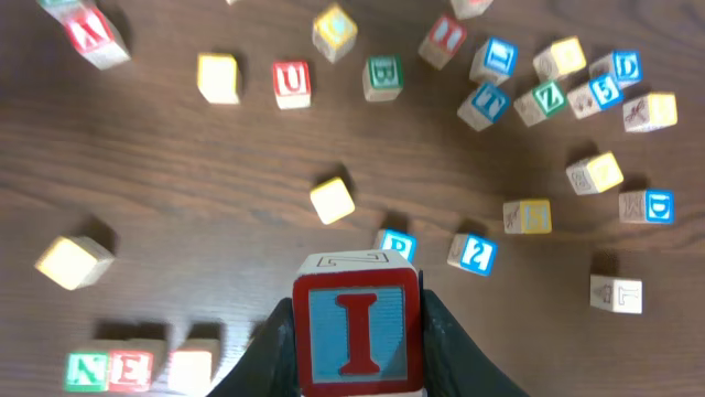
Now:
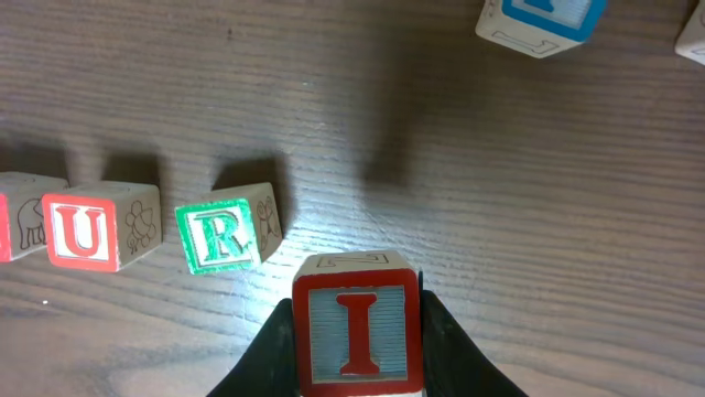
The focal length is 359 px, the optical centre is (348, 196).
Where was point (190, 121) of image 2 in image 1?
[239, 304]
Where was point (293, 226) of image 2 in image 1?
hidden
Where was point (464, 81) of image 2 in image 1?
hidden
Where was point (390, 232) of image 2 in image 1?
hidden
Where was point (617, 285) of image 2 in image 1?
hidden
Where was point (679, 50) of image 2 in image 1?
[449, 261]
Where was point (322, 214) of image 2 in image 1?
hidden
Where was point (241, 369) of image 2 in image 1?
on the gripper
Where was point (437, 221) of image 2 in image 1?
hidden
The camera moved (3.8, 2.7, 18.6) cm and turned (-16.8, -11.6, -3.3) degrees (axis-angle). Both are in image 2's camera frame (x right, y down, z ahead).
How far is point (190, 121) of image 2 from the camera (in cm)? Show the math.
Match in image 1: (239, 304)
Lens distortion: small
With the camera's turn undone = (239, 304) rotated by (16.8, 11.6, 3.3) degrees = (315, 190)
Shift in x = 315 - 190 = 125 px
Pixels from centre = 315 - 348 = -33 px
Depth = (focal length * move right - pixels from centre * move ahead) / shift = (359 * 3.8 - (-33) * 18.6) / 125 = (1364.2 - (-613.8)) / 125 = 1978 / 125 = 15.8 cm
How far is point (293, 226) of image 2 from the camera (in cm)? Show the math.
Match in image 1: hidden, so can't triangulate
Depth: about 16.5 cm
